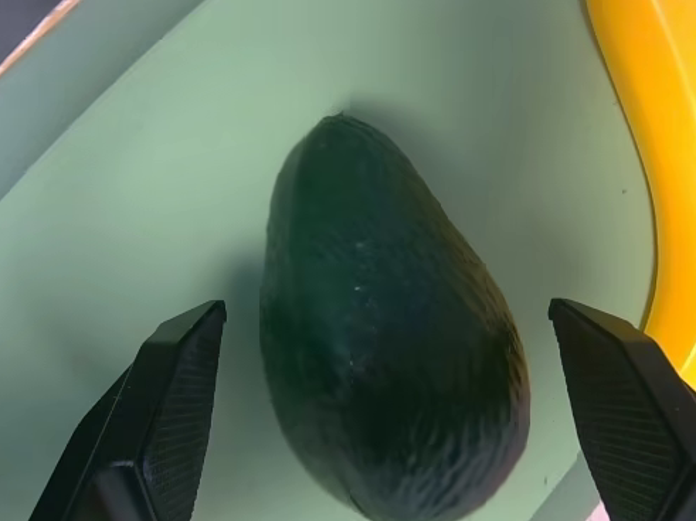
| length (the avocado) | 3 inches. |
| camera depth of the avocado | 4 inches. |
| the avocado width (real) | 2 inches. |
